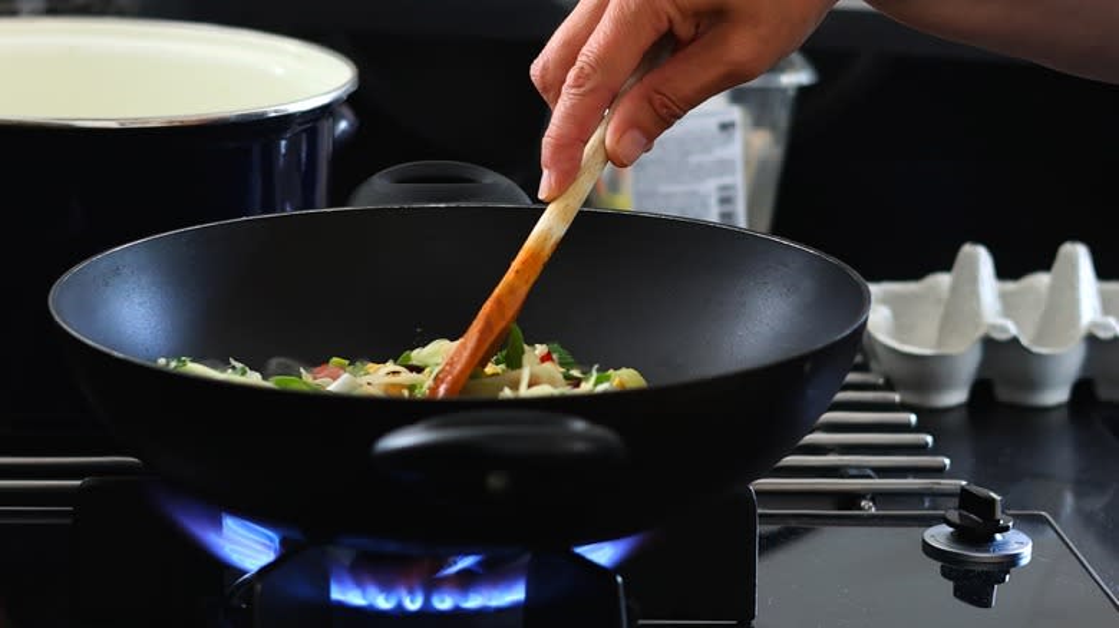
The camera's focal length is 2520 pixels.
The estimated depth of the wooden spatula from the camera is 92.9 centimetres.
